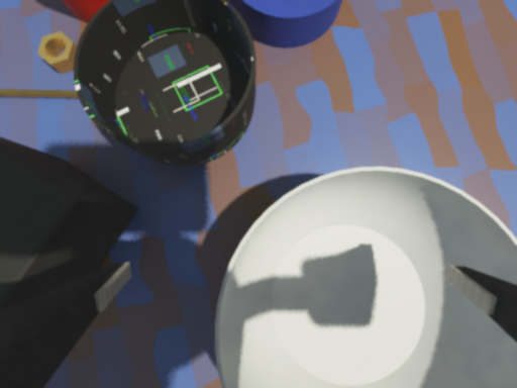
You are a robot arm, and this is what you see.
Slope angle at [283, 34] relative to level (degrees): 90°
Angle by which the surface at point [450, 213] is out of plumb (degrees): 13°
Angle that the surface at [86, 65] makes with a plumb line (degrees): 0°
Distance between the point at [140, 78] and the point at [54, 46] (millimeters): 50 mm
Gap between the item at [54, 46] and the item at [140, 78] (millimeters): 24 mm
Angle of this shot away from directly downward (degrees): 7°
